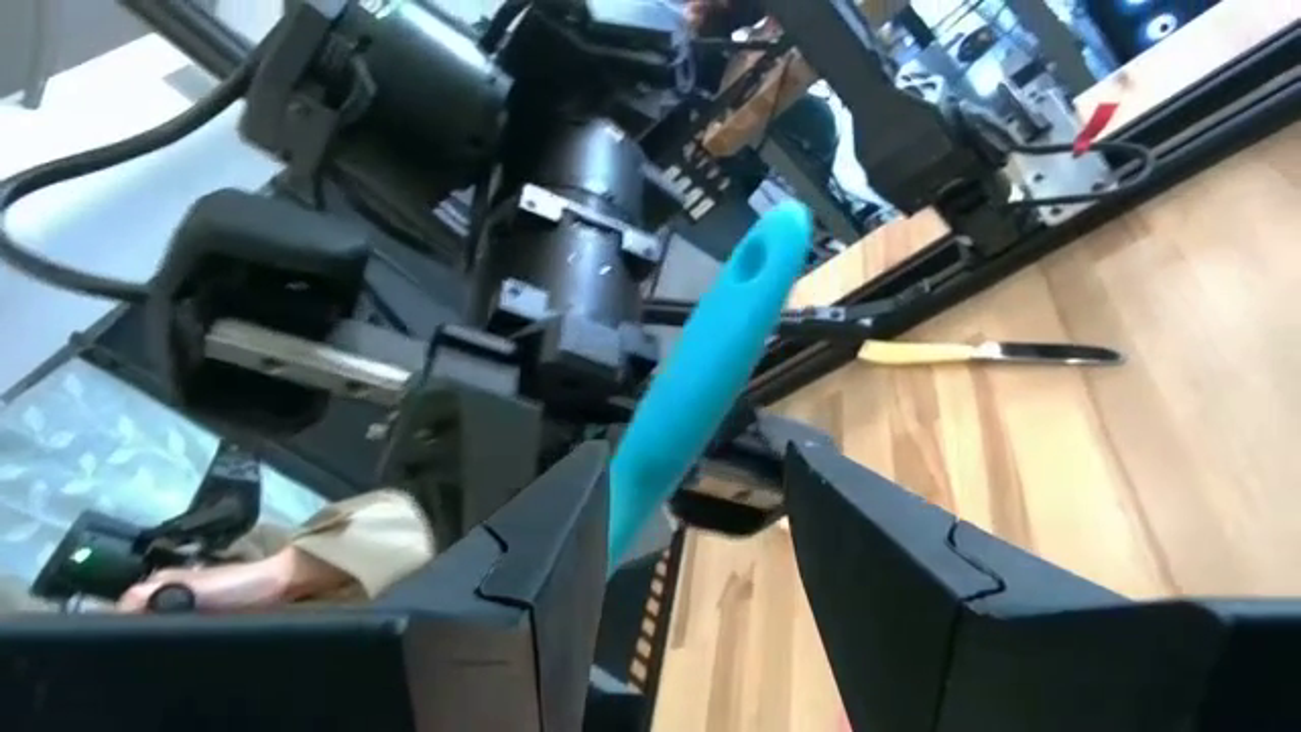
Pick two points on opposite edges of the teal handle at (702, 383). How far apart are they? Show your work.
Actual size ≈ 1.4 cm
Edge pixels: (667, 362), (733, 402)
Apparent size = √((733 − 667)² + (402 − 362)²) = 77 px
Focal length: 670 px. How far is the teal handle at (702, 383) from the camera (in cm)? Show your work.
Distance = focal length × actual size ÷ apparent size = 670 × 1.4 ÷ 77 = 12.2 cm
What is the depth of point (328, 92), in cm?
19.1
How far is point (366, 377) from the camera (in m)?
0.165
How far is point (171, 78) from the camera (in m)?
2.683
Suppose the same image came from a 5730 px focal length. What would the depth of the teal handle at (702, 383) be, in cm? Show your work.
Distance = focal length × actual size ÷ apparent size = 5730 × 1.4 ÷ 77 = 104.2 cm
